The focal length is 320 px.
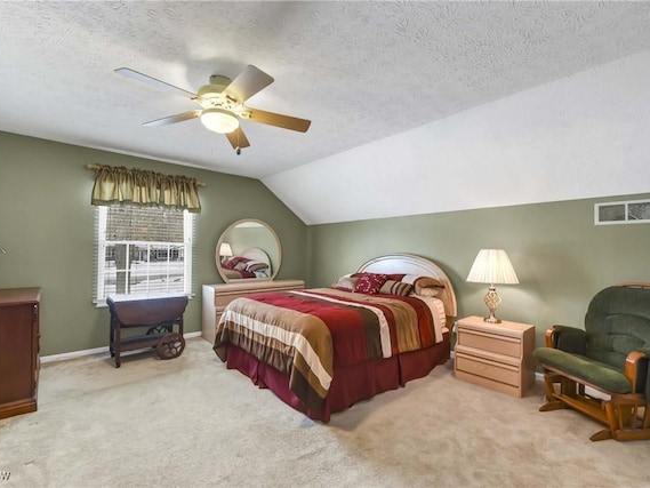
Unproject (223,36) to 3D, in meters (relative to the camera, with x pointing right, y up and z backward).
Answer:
(-0.59, 1.20, -1.83)

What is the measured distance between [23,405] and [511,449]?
3.54 metres

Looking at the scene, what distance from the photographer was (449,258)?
13.5 ft

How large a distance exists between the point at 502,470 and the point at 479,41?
99.2 inches

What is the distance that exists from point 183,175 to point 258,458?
12.3 feet

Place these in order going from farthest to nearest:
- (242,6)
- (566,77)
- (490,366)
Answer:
1. (490,366)
2. (566,77)
3. (242,6)

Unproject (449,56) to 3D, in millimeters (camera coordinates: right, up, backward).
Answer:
(784, 1186, -2077)

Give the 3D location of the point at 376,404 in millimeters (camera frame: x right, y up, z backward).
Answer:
(428, -1352, -2743)

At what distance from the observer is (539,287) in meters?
3.38

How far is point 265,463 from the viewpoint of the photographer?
6.38ft

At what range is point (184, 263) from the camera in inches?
180

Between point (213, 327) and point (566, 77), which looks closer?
point (566, 77)

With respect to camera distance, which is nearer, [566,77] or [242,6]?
[242,6]

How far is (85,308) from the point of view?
3.74 metres

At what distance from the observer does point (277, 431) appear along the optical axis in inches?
89.9

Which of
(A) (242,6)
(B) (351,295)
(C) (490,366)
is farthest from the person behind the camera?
(B) (351,295)

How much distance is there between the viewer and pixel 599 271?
304 cm

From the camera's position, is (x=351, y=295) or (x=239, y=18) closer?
(x=239, y=18)

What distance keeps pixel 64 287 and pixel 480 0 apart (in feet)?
15.1

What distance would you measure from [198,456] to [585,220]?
3762 millimetres

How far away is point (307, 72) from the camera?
2.24 metres

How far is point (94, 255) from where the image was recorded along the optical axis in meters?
3.82

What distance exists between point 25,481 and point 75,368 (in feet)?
6.21
